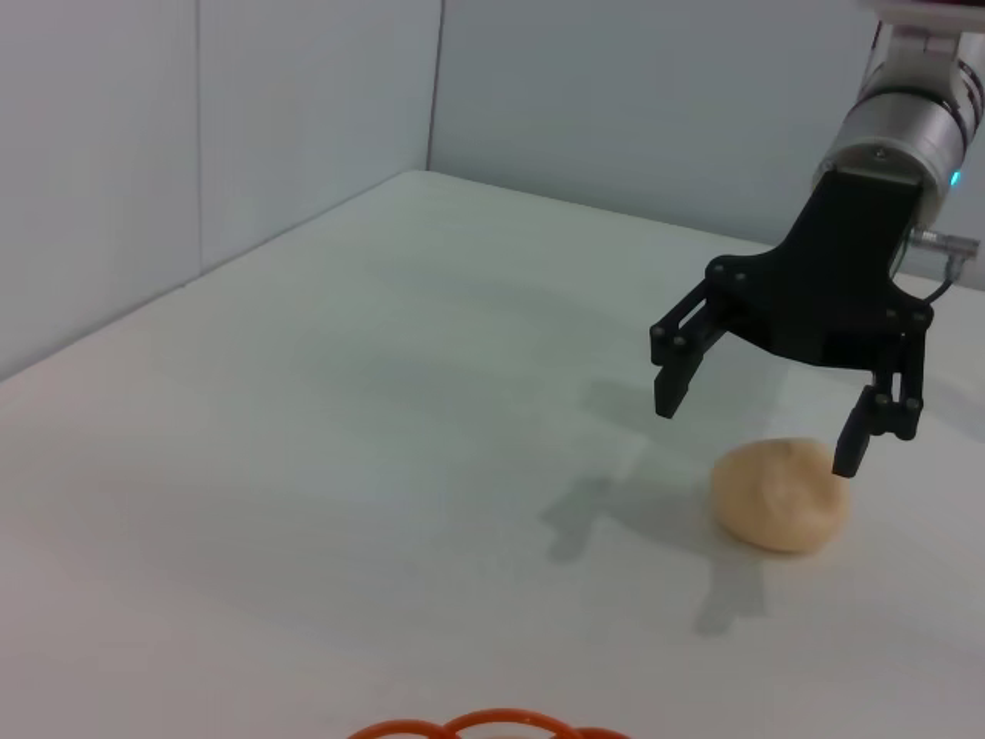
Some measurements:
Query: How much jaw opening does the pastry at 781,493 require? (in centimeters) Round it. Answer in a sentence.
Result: The breadth of the pastry at 781,493 is about 6 centimeters.
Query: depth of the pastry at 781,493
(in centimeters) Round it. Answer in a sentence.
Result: The range from the camera to the pastry at 781,493 is 45 centimeters.
